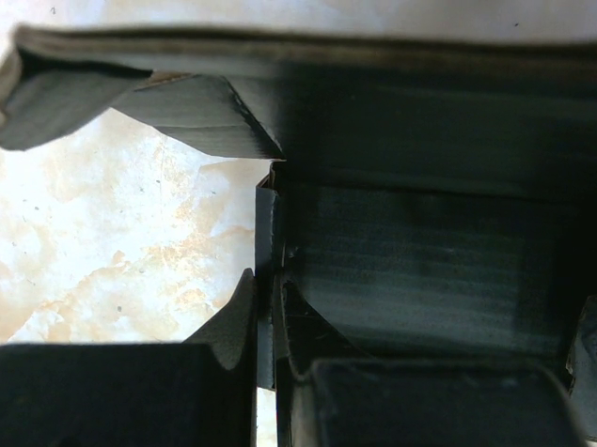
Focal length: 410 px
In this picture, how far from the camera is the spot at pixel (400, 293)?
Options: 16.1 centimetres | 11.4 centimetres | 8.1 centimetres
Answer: 16.1 centimetres
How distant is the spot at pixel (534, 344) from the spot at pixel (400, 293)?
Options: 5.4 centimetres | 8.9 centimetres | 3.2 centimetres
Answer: 5.4 centimetres
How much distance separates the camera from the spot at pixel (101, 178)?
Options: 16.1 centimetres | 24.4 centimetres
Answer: 16.1 centimetres
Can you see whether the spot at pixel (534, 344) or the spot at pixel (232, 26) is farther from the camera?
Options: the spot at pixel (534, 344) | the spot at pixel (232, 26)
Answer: the spot at pixel (534, 344)
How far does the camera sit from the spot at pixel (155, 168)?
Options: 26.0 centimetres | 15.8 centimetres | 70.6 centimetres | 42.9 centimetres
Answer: 15.8 centimetres
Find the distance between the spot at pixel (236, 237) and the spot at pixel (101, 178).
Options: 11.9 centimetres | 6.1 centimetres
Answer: 6.1 centimetres
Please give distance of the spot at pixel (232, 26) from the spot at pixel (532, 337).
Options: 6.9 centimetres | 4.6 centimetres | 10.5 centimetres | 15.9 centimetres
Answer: 15.9 centimetres
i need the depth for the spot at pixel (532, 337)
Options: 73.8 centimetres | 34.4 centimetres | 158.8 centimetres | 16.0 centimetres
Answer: 16.0 centimetres
